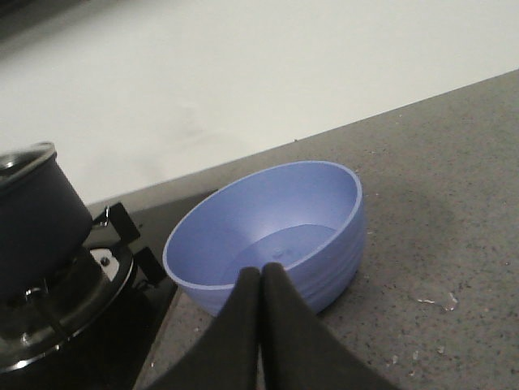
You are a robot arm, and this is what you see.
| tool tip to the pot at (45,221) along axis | 0.21 meters |
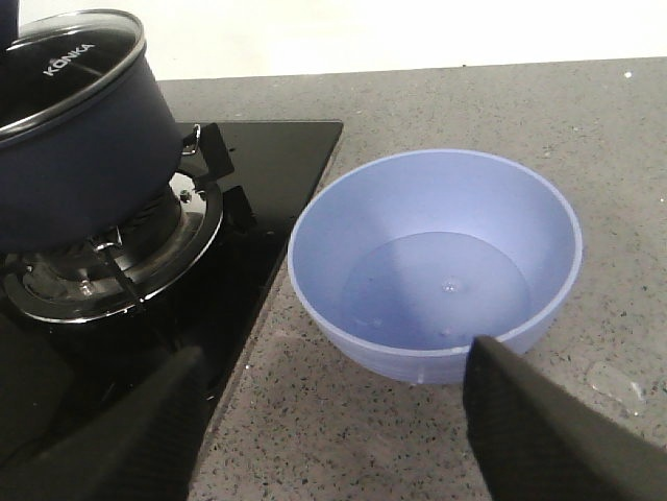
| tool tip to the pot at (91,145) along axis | 0.20 meters |
